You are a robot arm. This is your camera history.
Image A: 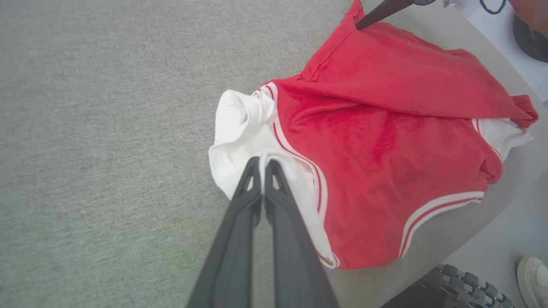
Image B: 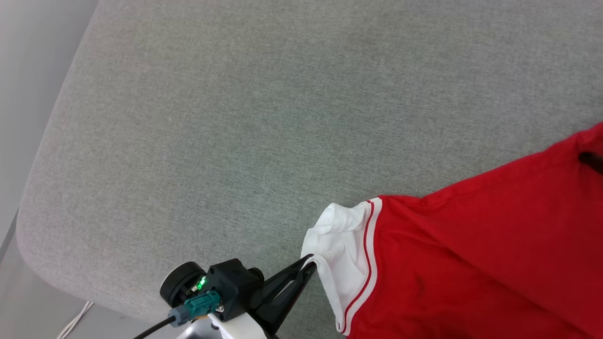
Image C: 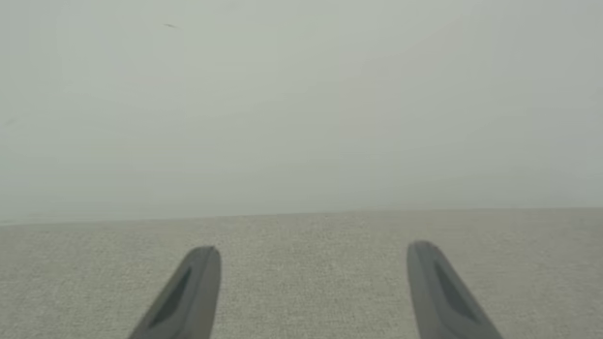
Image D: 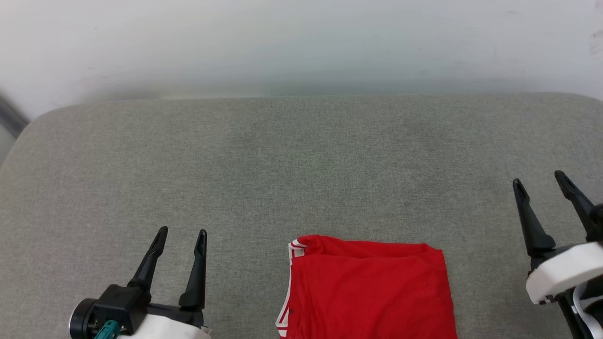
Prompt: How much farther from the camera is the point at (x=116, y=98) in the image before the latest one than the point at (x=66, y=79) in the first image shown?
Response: 45.4 centimeters

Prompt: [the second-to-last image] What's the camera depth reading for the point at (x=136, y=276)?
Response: about 36.9 centimeters

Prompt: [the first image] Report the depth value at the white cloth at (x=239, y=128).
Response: about 15.8 centimeters

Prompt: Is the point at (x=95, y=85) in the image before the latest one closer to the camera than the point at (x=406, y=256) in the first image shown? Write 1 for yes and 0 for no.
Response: 0

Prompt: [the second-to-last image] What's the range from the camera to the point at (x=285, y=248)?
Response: about 40.9 centimeters

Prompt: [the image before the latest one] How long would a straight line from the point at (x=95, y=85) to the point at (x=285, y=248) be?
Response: about 36.4 centimeters

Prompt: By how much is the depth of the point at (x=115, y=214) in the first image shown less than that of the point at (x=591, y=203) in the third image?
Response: 59.4 centimeters

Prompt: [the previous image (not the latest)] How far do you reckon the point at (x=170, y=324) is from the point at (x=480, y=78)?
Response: about 65.1 centimeters

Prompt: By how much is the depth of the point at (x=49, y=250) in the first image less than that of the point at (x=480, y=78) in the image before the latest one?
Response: 52.5 centimeters

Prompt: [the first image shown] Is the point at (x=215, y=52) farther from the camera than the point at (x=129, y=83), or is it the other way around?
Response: the point at (x=215, y=52)

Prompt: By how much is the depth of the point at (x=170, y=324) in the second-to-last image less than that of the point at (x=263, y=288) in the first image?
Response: 7.4 centimeters

